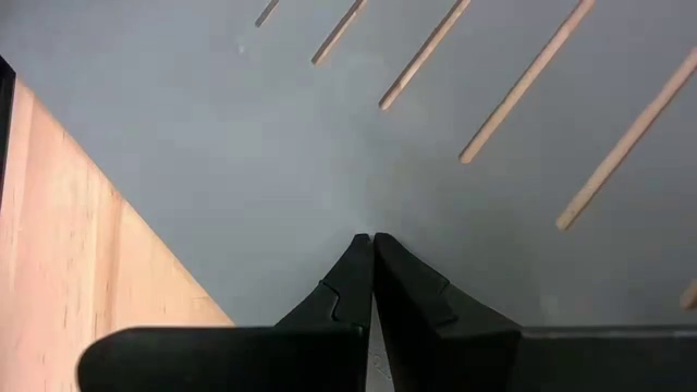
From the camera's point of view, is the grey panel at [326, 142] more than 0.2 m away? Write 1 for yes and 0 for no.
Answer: 0
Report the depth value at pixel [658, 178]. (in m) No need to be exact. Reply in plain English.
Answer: Its depth is about 0.09 m.
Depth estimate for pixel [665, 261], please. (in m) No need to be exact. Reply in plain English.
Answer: It's 0.09 m away.
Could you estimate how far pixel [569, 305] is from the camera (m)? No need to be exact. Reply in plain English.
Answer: 0.09 m.
